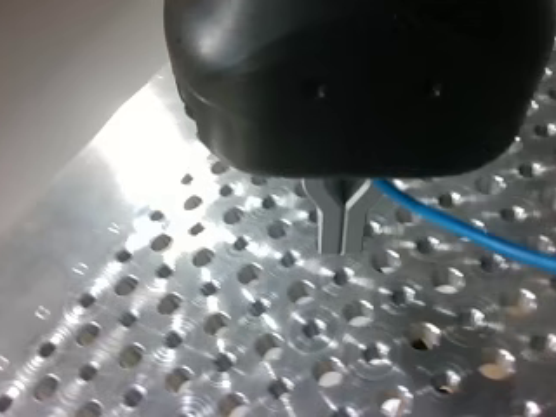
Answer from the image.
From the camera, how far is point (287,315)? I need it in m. about 0.164 m
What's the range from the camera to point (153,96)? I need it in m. about 0.261 m
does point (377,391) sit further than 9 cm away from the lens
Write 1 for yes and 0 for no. 1
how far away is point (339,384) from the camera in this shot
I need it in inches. about 5.7 in
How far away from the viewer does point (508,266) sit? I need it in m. about 0.155 m
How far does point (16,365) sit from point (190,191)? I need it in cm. about 8.5 cm
